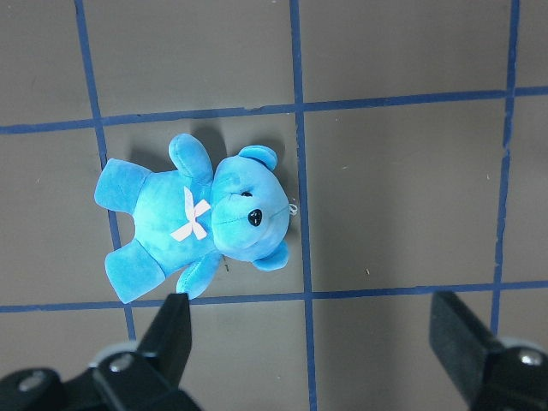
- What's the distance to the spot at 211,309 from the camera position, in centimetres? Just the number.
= 50.7
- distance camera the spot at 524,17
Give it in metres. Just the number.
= 0.441
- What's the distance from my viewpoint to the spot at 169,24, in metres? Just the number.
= 0.450
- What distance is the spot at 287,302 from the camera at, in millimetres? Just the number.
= 502
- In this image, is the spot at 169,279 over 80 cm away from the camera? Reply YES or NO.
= NO
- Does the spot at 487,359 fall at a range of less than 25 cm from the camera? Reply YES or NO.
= YES
